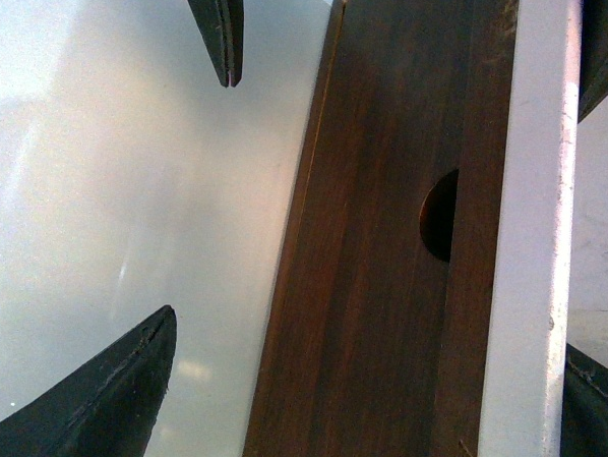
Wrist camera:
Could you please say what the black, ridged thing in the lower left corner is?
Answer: It is part of the gripper holding or carrying the camera.
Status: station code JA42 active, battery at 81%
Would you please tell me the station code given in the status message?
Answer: JA42
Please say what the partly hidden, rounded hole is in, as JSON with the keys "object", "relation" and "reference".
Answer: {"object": "rounded hole", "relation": "in", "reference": "wood-grained board"}
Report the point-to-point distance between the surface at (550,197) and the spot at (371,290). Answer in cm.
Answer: Around 10.8cm, point to point.
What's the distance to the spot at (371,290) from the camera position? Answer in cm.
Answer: Approximately 17.8cm.
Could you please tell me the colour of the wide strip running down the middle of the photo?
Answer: The strip is dark brown.
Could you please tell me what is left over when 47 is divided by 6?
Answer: A remainder of 5
